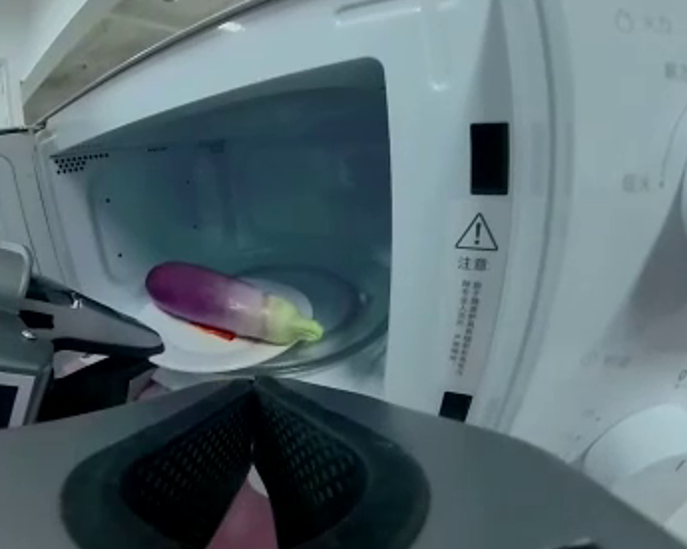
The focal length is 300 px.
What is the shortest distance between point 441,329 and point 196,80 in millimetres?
147

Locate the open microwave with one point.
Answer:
(660, 185)

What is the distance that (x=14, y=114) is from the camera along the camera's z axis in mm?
1447

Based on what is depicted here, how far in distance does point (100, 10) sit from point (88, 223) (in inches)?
86.02

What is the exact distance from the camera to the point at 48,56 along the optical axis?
123.5 cm

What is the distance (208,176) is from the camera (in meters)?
0.38

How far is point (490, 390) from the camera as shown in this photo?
0.372ft

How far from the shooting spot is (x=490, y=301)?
0.10 m

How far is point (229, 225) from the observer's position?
432mm

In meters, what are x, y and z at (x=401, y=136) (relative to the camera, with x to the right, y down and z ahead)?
(0.021, -0.045, 0.095)

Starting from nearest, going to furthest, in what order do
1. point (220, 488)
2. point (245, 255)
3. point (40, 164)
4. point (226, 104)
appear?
point (220, 488) → point (226, 104) → point (40, 164) → point (245, 255)

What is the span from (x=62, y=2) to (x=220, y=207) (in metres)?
2.52

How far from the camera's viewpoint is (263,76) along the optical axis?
98 millimetres

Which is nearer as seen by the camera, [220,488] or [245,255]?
[220,488]

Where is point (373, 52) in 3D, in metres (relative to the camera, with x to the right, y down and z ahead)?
(0.014, -0.072, 0.085)

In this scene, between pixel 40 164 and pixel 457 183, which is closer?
pixel 457 183

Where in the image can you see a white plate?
(196,345)

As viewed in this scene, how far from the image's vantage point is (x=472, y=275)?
105 millimetres

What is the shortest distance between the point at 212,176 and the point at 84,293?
243 millimetres
